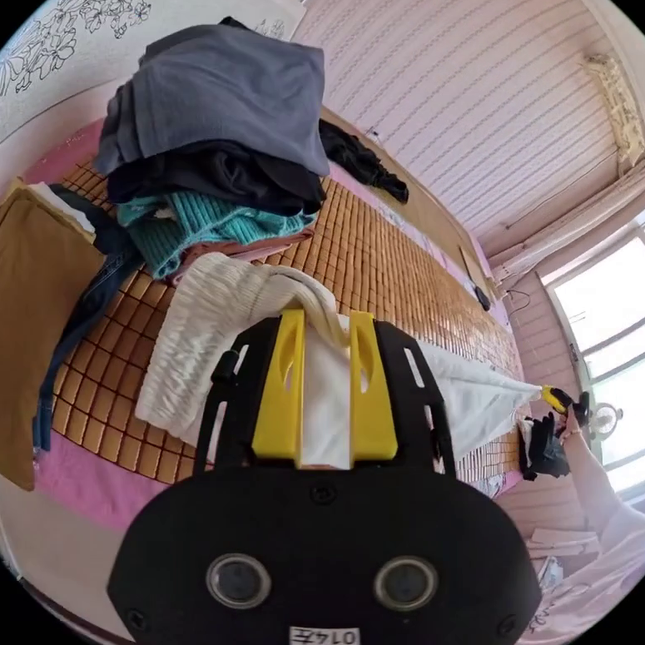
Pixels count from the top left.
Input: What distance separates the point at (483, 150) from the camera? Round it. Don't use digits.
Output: one hundred thirty-three centimetres
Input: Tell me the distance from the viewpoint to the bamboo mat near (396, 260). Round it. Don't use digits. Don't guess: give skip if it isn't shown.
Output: seventy-nine centimetres
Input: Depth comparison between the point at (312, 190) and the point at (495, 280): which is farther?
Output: the point at (495, 280)
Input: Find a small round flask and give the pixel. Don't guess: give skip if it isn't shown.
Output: skip
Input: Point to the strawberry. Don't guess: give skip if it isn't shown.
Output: skip
